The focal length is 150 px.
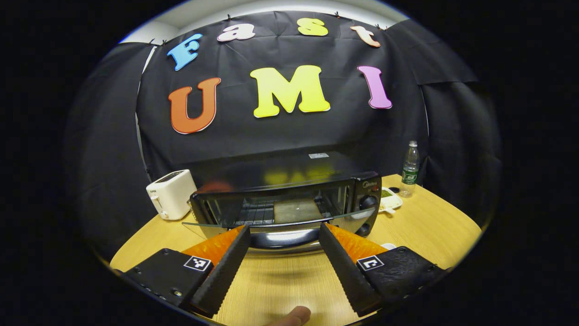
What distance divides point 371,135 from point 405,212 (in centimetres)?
42.5

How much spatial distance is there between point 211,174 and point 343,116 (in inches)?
24.90

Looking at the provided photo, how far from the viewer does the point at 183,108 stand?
51.4 cm

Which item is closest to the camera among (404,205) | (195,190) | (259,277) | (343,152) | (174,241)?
(259,277)

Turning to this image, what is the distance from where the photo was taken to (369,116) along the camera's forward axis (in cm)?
58.0

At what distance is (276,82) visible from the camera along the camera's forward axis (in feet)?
1.776

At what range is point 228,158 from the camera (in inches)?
22.64

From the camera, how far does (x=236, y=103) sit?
54.2 centimetres

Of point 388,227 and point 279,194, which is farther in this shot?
point 388,227

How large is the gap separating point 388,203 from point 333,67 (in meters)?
0.682

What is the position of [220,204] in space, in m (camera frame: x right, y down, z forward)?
(-0.129, 0.088, 0.247)

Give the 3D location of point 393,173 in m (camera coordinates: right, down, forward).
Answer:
(0.556, 0.059, 0.652)

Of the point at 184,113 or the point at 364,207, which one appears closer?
the point at 364,207

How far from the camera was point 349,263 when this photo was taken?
0.068 m

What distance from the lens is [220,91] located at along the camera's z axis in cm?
52.6

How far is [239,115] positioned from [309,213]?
495mm

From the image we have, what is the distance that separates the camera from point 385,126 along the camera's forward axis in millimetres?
596

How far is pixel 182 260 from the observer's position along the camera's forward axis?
0.054 m

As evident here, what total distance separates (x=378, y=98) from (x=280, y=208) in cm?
70.0

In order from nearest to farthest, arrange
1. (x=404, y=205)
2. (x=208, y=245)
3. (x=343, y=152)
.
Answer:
(x=208, y=245) < (x=404, y=205) < (x=343, y=152)

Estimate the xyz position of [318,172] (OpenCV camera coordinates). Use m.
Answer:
(0.048, 0.017, 0.246)

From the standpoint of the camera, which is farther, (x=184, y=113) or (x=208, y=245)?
(x=184, y=113)

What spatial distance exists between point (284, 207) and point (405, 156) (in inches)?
15.97
